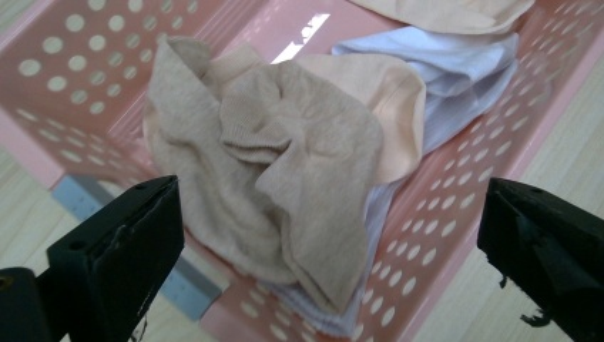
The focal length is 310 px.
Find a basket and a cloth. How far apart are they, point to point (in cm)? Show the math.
Basket: at (79, 46), depth ~ 15.9 cm
Cloth: at (265, 171), depth ~ 15.2 cm
Gap across the image ~ 11.8 cm
Depth gap = 15.9 - 15.2 = 0.7 cm
Total distance = sqrt(gap across the image**2 + depth gap**2) = sqrt(11.8**2 + 0.7**2) = 11.8 cm
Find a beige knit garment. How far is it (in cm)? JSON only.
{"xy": [466, 17], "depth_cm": 20.7}
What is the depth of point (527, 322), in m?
0.192
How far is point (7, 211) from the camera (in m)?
0.204
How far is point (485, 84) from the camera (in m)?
0.188
